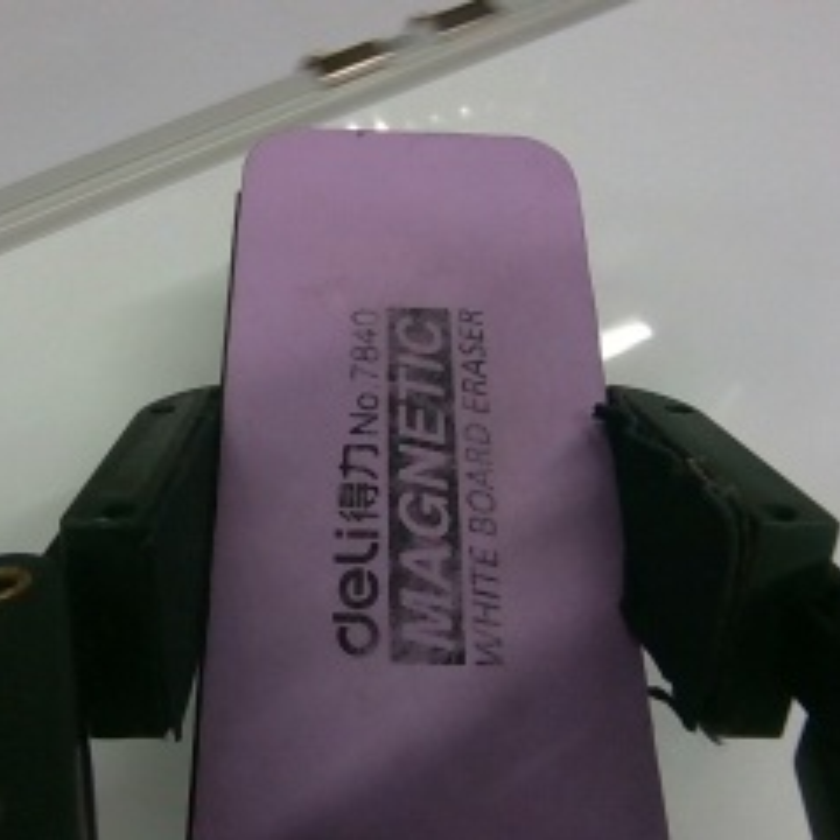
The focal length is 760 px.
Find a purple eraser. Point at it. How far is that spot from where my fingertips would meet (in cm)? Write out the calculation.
Where the fingertips would meet: at (404, 471), depth: about 11.4 cm
Purple eraser: at (425, 701), depth: about 7.6 cm
Forward = object depth - fingertip depth = 7.6 - 11.4 = -3.8 cm
Right of the fingertips: about -0.1 cm
Down from the fingertips: about 2.1 cm
Distance = sqrt(forward^2 + right^2 + down^2) = sqrt((-3.8)^2 + (-0.1)^2 + 2.1^2) = 4.3 cm
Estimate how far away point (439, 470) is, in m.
0.09
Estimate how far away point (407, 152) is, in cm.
10.3
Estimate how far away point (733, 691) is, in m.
0.07
